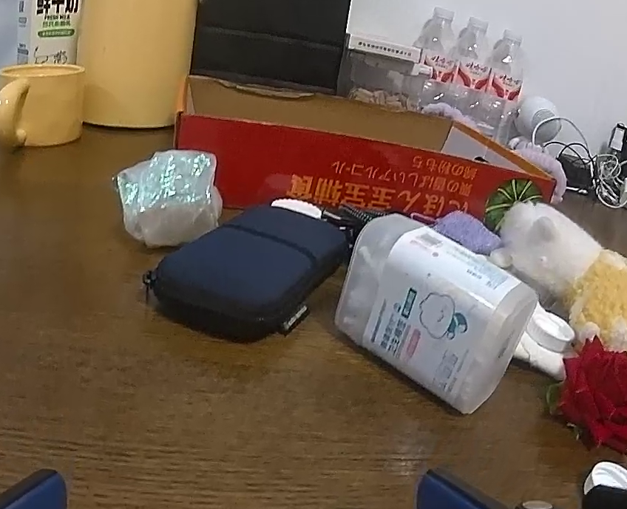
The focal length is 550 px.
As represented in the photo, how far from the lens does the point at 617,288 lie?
0.997 ft

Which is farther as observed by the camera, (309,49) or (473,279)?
(309,49)

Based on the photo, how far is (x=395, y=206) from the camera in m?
0.45

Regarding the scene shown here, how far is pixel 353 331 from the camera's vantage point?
273 mm

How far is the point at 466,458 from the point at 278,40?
2.123 ft

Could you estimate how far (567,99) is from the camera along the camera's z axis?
91.9 cm

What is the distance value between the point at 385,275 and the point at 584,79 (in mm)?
877

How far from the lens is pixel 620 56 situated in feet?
2.92

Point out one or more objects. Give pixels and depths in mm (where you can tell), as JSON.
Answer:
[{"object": "yellow thermos jug", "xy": [143, 8], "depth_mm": 558}, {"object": "white bottle cap", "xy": [613, 481]}, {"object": "crinkled plastic bag", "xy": [169, 200], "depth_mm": 312}, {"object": "navy zip case", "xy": [254, 274], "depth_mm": 276}, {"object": "white-and-yellow plush toy", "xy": [580, 267], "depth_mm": 331}, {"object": "clear cotton-swab jar", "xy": [439, 318]}]

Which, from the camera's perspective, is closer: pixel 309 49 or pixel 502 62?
pixel 309 49

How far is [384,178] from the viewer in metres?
0.43

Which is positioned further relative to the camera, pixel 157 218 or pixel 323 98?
pixel 323 98

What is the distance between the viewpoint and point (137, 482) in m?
0.17

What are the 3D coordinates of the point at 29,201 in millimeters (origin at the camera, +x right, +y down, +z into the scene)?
(-210, -46, 375)

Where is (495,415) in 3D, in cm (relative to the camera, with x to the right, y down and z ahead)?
(9.1, 7.6, 25.2)

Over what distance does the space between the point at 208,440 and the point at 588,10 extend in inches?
39.36

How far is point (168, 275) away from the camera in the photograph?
26.1 cm

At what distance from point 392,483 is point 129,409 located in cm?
10.9
